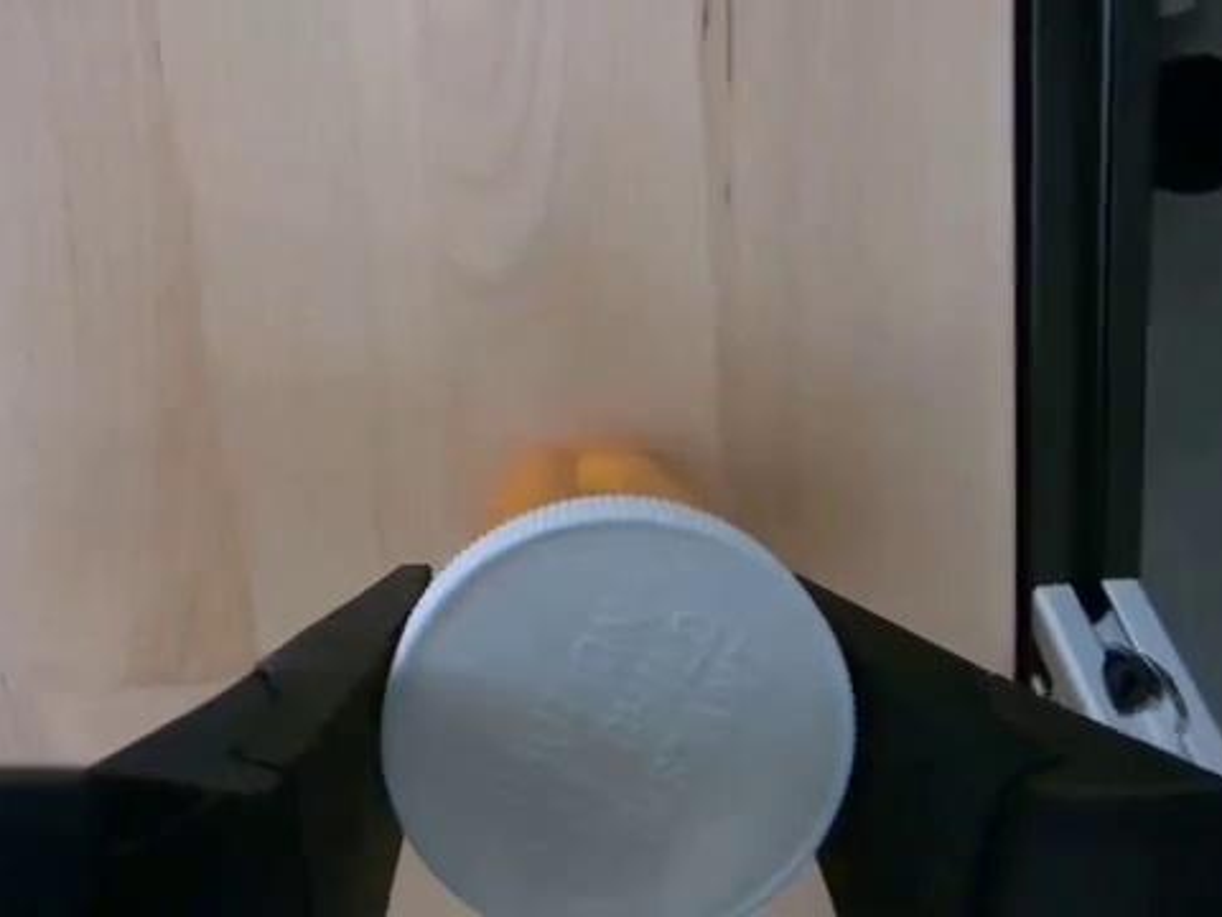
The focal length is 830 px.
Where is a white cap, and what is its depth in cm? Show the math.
Location: (619, 727)
Edges: (385, 706), (851, 706)
Size in the image = 851 − 385 = 466 px
Real size ≈ 4.2 cm
Depth = focal length × real size ÷ size in the image = 830 × 4.2 ÷ 466 = 7.5 cm
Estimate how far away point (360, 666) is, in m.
0.074
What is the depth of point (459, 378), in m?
0.152
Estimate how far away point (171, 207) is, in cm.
14.6
